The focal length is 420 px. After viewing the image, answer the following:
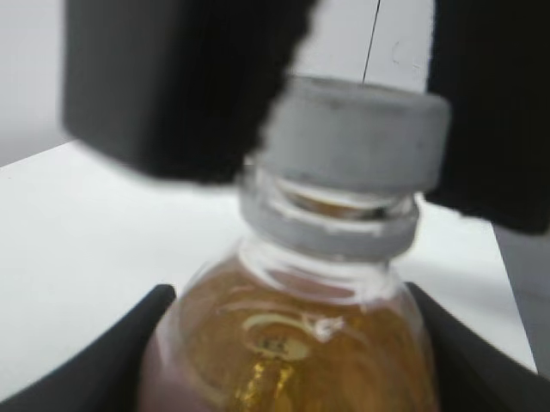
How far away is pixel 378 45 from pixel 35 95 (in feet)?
1.554

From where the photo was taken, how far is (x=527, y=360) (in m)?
0.318

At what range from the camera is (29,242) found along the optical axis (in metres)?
0.378

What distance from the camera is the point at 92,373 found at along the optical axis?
77mm

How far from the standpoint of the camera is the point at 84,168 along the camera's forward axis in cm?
52.6

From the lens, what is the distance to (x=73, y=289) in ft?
1.082

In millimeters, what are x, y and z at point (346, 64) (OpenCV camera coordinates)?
(102, -180, 600)

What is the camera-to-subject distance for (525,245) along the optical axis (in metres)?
0.618

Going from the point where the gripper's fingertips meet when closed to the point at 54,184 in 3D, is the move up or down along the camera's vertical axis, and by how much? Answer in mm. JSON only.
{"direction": "up", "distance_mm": 43}

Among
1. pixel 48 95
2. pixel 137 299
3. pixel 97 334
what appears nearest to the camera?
pixel 97 334

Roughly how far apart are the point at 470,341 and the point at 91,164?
53.4cm

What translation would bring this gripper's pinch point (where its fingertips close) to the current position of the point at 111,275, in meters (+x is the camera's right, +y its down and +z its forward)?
(-0.138, 0.033, 0.231)

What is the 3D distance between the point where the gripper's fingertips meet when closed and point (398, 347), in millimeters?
31

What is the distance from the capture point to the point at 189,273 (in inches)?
14.36

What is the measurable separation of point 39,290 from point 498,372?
335mm

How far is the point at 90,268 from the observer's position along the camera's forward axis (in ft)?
1.167

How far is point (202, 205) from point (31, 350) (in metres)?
0.231

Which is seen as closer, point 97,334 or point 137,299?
point 97,334

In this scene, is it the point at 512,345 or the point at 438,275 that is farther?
the point at 438,275

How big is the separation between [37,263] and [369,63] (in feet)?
1.538

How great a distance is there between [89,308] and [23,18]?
42.0cm

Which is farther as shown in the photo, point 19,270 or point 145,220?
point 145,220

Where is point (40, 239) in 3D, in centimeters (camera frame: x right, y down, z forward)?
(-21.1, 4.3, 38.4)

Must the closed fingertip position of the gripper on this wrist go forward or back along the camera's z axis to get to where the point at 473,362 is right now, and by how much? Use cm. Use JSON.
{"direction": "back", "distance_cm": 4.0}

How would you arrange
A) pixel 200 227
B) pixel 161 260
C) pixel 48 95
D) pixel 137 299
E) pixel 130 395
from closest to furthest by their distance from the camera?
pixel 130 395 → pixel 137 299 → pixel 161 260 → pixel 200 227 → pixel 48 95

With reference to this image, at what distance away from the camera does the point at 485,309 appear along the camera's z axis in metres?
0.368

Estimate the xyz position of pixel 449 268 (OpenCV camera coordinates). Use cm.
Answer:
(17.3, 7.6, 42.0)
